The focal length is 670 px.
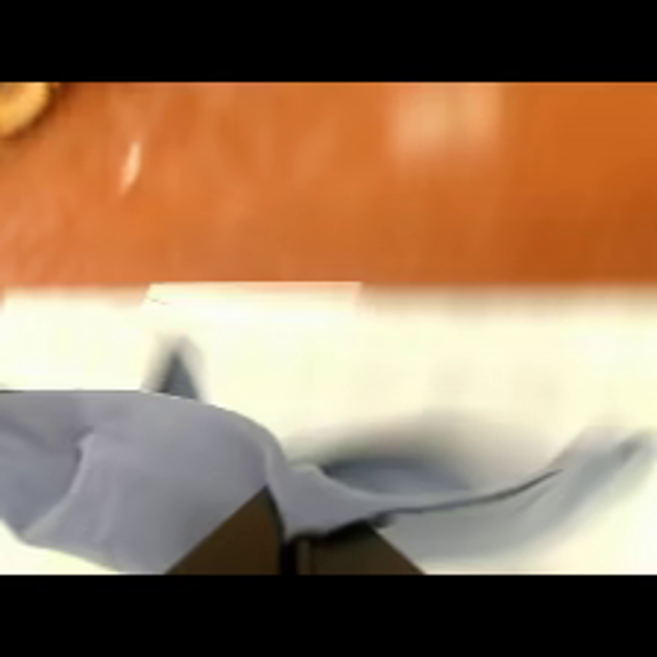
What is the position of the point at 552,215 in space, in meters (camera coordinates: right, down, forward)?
(0.264, -0.147, 0.664)

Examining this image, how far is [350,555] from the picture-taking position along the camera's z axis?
0.138 meters

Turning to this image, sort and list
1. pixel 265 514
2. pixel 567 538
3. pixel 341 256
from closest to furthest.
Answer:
pixel 265 514 < pixel 567 538 < pixel 341 256

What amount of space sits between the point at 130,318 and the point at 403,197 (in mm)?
380

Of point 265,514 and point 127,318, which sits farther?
point 127,318

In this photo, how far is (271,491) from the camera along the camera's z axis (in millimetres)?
178

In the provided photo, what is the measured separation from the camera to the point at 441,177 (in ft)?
2.341

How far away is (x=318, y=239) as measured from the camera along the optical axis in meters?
0.771

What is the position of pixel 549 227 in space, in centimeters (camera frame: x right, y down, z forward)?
(26.0, -13.6, 66.2)

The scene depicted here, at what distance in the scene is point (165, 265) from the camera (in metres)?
0.845

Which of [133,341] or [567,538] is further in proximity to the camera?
[133,341]

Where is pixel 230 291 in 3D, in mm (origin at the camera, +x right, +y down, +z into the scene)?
(-67, -89, 819)

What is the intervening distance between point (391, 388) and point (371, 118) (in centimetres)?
29.5

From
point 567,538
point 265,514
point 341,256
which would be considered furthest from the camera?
point 341,256

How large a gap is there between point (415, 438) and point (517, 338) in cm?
13.4

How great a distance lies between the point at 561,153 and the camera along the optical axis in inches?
26.35

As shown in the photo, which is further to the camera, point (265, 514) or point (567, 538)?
point (567, 538)

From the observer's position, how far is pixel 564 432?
576 millimetres

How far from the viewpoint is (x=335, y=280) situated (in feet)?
2.517

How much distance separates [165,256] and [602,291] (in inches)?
19.65

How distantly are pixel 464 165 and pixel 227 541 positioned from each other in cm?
64.3

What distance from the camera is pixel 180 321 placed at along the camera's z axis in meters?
0.834

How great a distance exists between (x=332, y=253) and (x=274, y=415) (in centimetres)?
19.9
